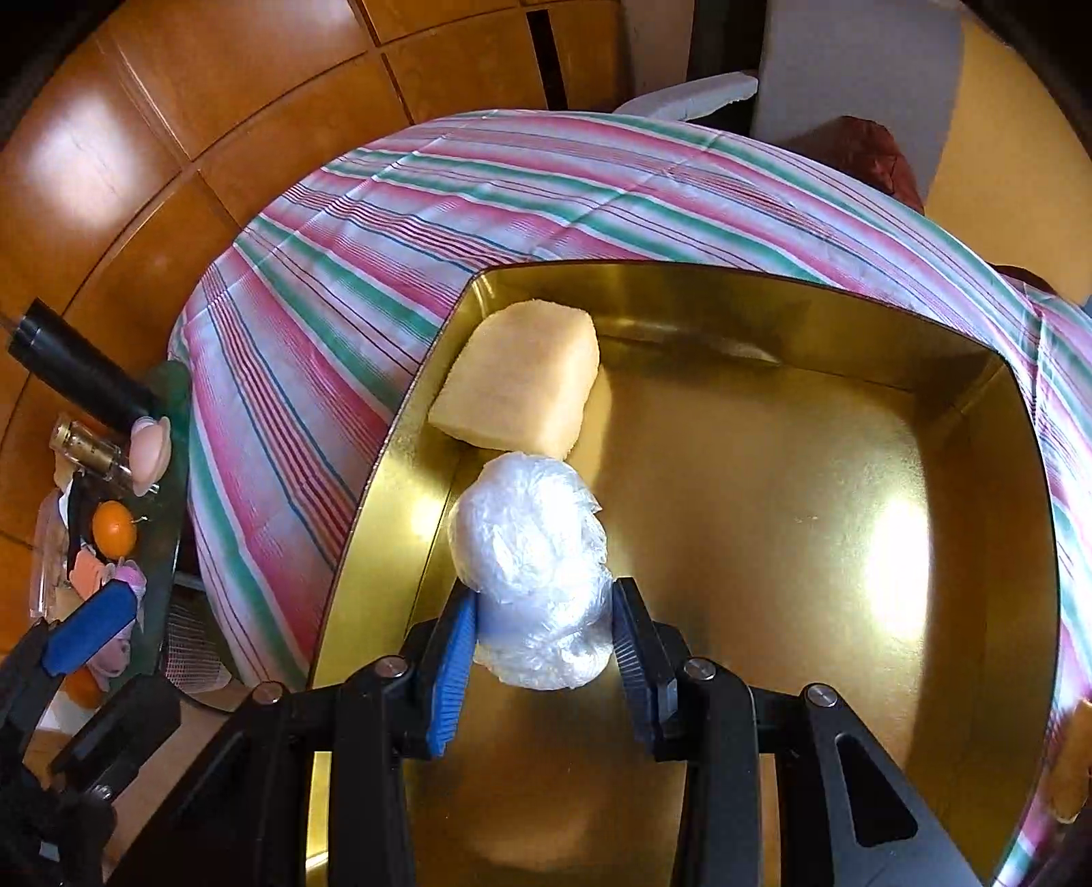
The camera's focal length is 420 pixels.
* **width of the pale yellow sponge block @ (517, 386):** 56mm
* **the gold tray @ (817, 478) ↔ the pale yellow sponge block @ (517, 386) distance:** 134mm
